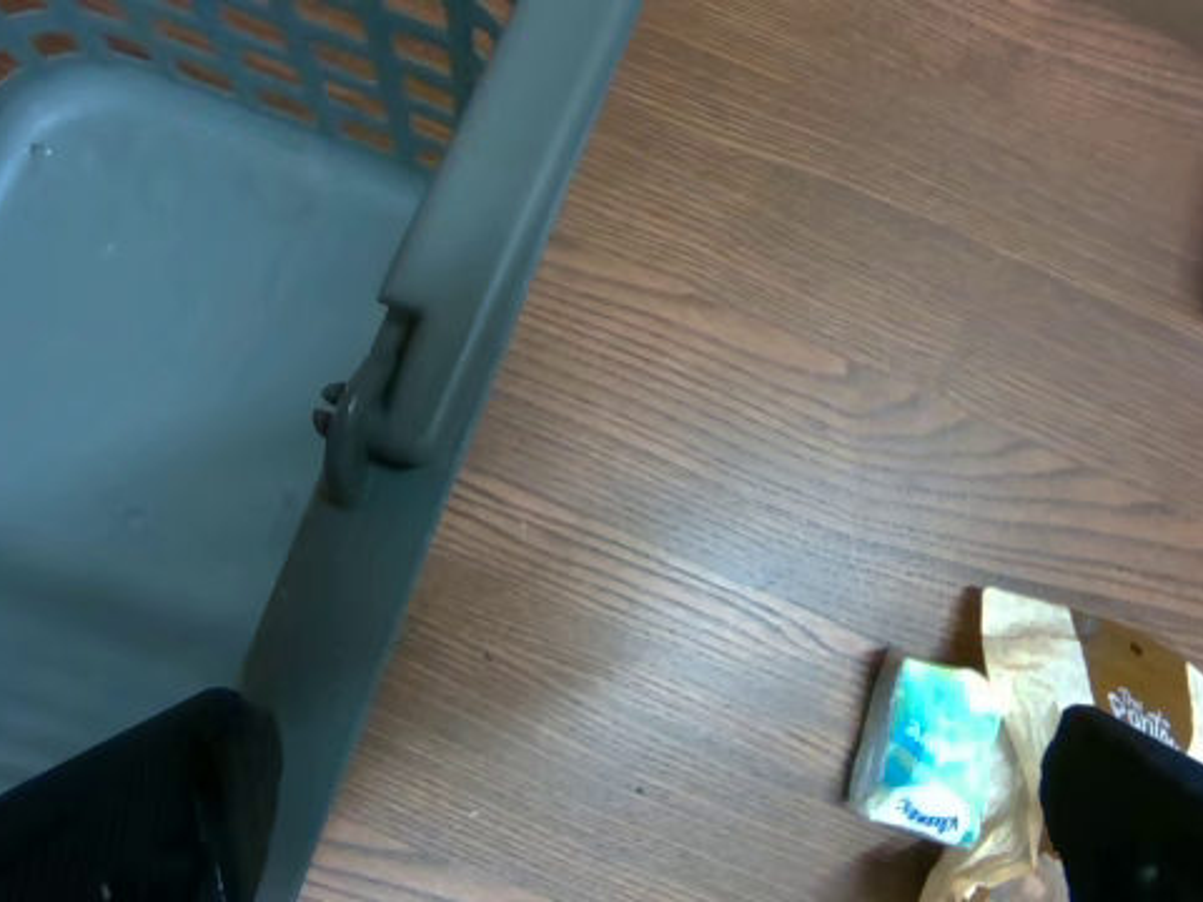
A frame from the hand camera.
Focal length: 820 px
Can you estimate how wide the green packet actually is? In m, please. Tell me briefly.
Answer: Close to 0.055 m.
Give me the depth of the grey basket. In m, please. Answer in a sentence.
Answer: I'd say 0.378 m.
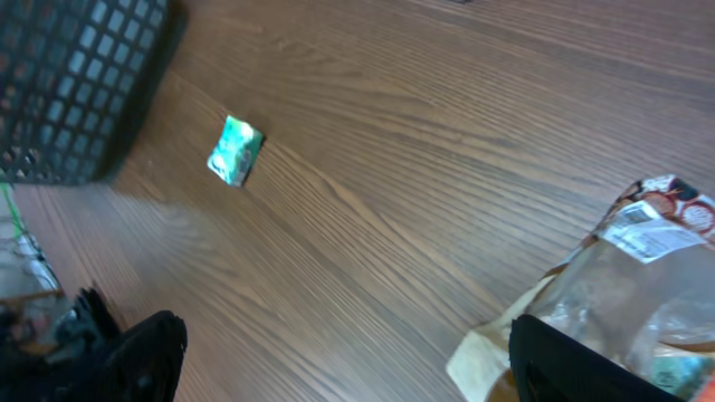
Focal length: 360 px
Give me the depth of the green packet at pixel (235, 154). In m, please. Answer in a sentence.
Answer: I'd say 0.436 m.
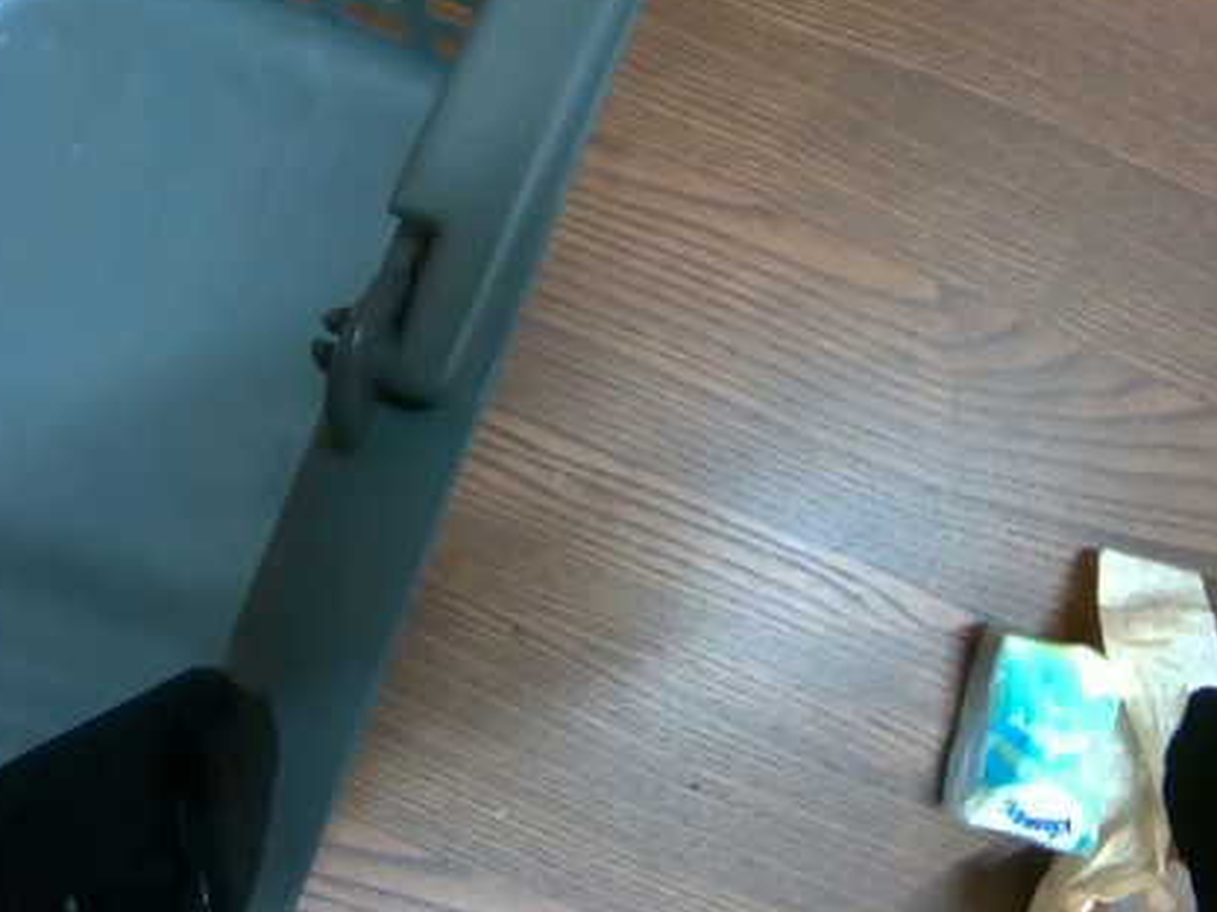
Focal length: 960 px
Give me the depth of the grey basket. In m, please. Answer in a sentence.
Answer: I'd say 0.348 m.
